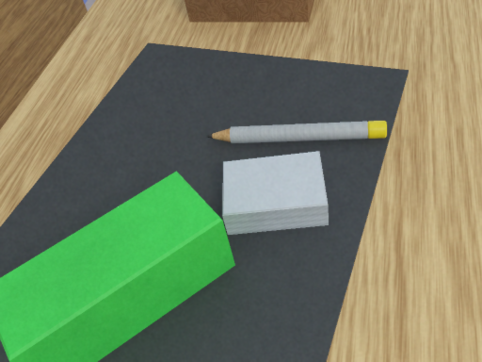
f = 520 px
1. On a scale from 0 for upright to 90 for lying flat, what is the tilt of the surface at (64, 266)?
90°
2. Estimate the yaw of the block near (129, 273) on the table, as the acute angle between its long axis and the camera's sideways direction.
36°
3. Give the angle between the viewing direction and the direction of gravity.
43°
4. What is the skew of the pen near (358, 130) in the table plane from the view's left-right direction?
6°
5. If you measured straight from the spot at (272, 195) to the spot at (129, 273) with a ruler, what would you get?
0.088 meters
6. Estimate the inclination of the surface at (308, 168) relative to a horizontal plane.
0°
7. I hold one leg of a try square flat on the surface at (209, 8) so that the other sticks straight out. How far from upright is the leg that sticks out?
90°
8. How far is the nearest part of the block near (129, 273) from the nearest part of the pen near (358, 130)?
0.059 meters
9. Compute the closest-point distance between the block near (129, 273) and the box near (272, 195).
0.008 meters
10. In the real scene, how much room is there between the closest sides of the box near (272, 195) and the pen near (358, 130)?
0.024 meters
